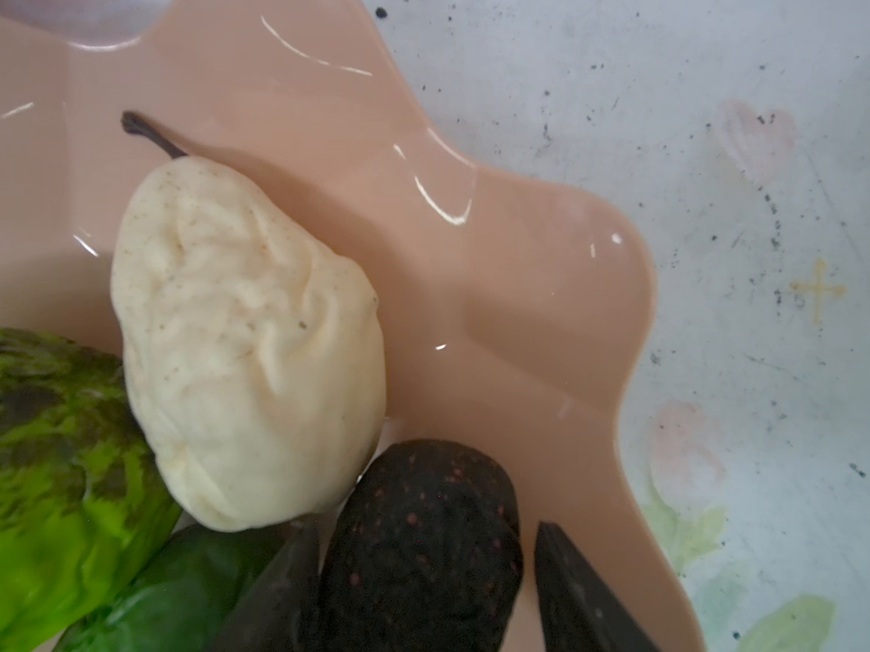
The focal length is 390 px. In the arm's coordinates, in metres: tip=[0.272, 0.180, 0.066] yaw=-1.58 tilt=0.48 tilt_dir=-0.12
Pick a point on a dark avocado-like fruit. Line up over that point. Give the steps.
Dark avocado-like fruit: pixel (425, 560)
Going straight down, the gripper lands at: (423, 548)
Offset right in the image ≈ 0.000 m
Offset up in the image ≈ 0.005 m (measured in the arm's xy plane; from this camera angle, the point appears below the landing spot)
Image right, in the arm's axes = (cos(yaw), sin(yaw)) = (cos(-1.58), sin(-1.58)) = (-0.009, -1.000)
Image up, in the arm's axes = (-sin(yaw), cos(yaw)) = (1.000, -0.009)
Move = offset right * image right + offset up * image up = 0.000 * (-0.009, -1.000) + 0.005 * (1.000, -0.009) = (0.005, 0.000) m
Goal = tip + move = (0.272, 0.180) + (0.005, 0.000) = (0.277, 0.180) m
Length of the move = sqrt(0.005^2 + 0.000^2) = 0.005 m
Lined up already (within 0.02 m)? 0.005 < 0.02, so yes
